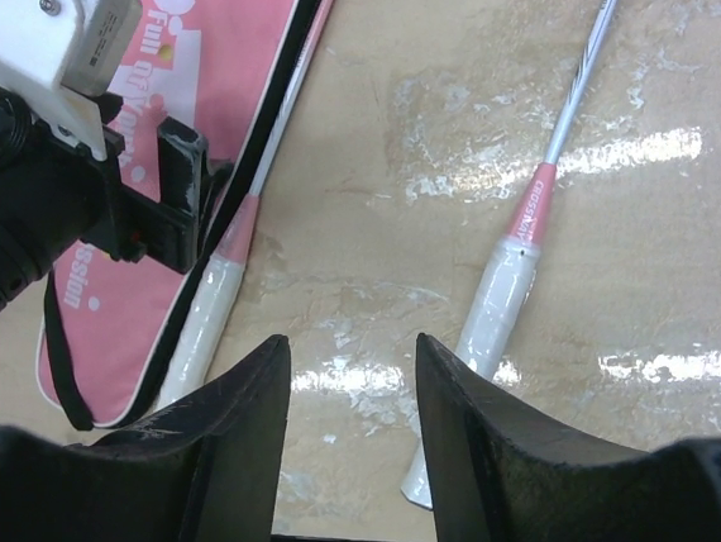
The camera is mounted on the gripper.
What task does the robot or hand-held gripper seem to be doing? It seems to be handling badminton-style rackets and a pink racket cover.
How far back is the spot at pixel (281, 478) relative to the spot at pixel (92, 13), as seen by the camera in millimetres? 183
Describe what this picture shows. Black gripper fingers are over a shiny tan surface where two rackets with white-wrapped handles lie, one of them by a pink case with black trim, with another black gripper reaching in from the left.
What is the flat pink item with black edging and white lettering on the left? It looks like a fabric cover or case for rackets.
